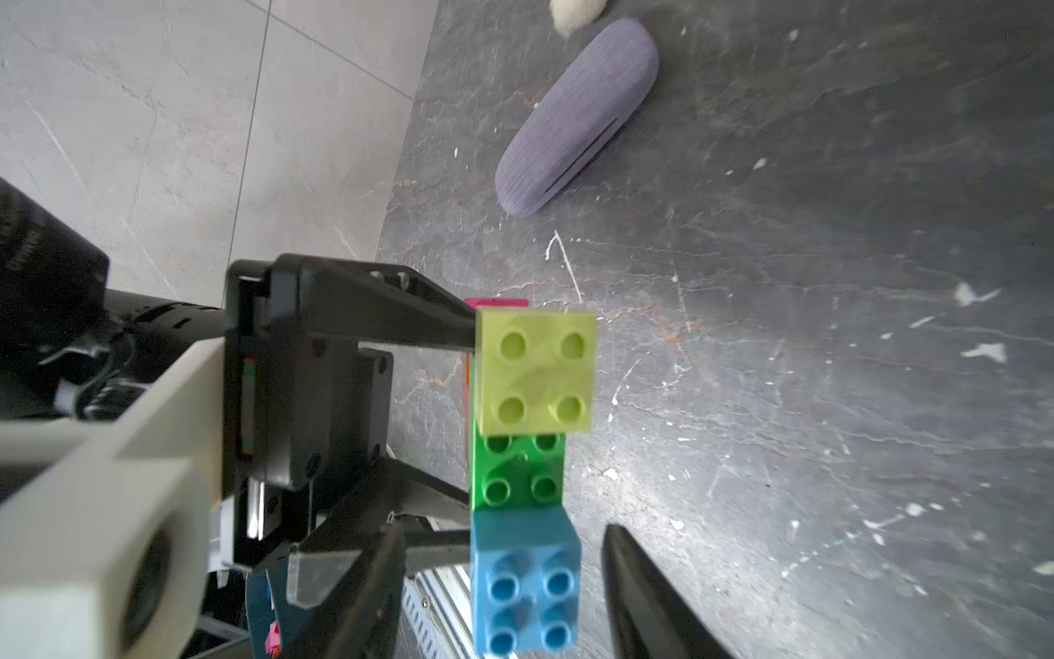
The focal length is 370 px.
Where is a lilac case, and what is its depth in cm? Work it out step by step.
Location: (575, 114)
Edge pixels: (547, 94), (605, 146)
Size in pixels = sqrt((605 - 547)^2 + (146 - 94)^2) = 78 px
True size ≈ 6.3 cm
Distance from the camera = focal length * true size / size in pixels = 370 * 6.3 / 78 = 29.9 cm
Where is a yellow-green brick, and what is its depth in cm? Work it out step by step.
Location: (536, 370)
Edge pixels: (533, 435), (537, 309)
Size in pixels = sqrt((537 - 533)^2 + (435 - 309)^2) = 126 px
True size ≈ 3.1 cm
Distance from the camera = focal length * true size / size in pixels = 370 * 3.1 / 126 = 9.1 cm
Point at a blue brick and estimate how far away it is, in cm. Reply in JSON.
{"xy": [526, 581], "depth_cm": 10.5}
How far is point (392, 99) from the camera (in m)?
0.577
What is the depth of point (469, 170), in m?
0.432
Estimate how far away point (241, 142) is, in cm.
50.8
